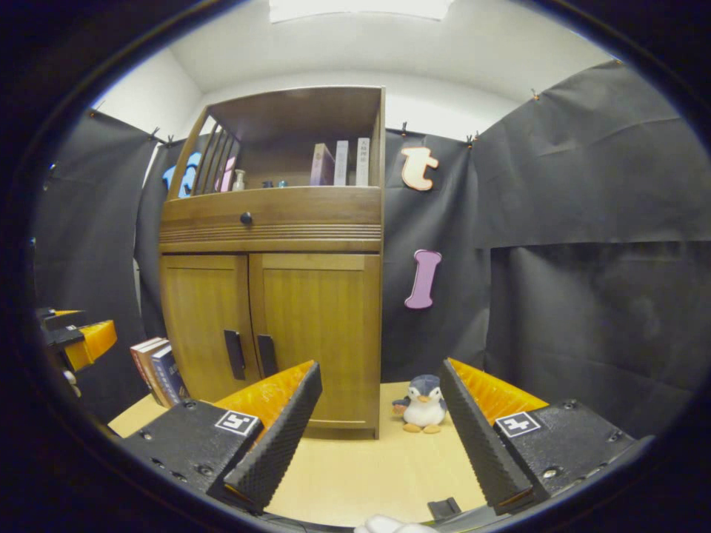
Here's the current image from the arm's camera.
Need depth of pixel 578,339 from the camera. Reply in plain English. Pixel 578,339 sits about 42.9 cm away.
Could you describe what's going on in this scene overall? A wooden cabinet with two doors, a drawer and an open shelf stands on a light wood surface, surrounded by black sheeting with decorative letters on it. Books stand on the shelf and beside the cabinet, and a plush toy sits on the other side. Black and orange gripper fingers reach in from the lower part of the view.
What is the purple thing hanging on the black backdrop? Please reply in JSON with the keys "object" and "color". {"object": "decorative letter I", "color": "purple"}
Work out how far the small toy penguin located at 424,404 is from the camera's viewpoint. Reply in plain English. Close to 53.8 cm.
